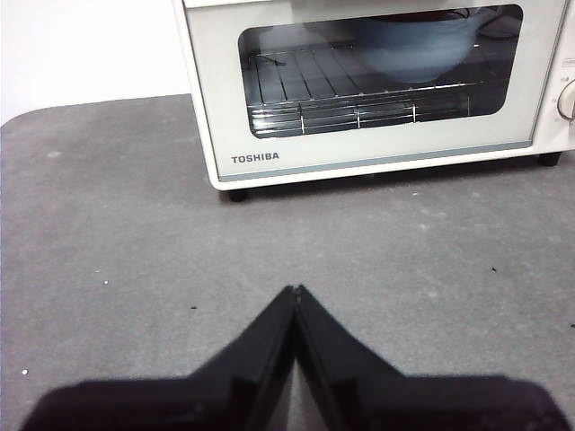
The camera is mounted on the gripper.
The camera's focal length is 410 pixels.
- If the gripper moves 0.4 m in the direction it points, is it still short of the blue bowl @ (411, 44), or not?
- no
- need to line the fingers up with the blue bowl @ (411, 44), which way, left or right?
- right
